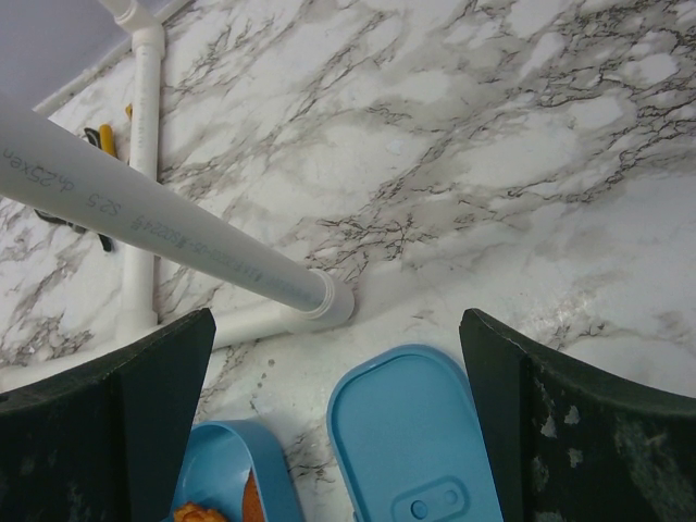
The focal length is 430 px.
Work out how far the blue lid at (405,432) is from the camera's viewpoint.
About 0.271 meters
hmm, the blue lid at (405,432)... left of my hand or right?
Right
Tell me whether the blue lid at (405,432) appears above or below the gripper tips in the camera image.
Below
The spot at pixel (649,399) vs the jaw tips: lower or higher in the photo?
Lower
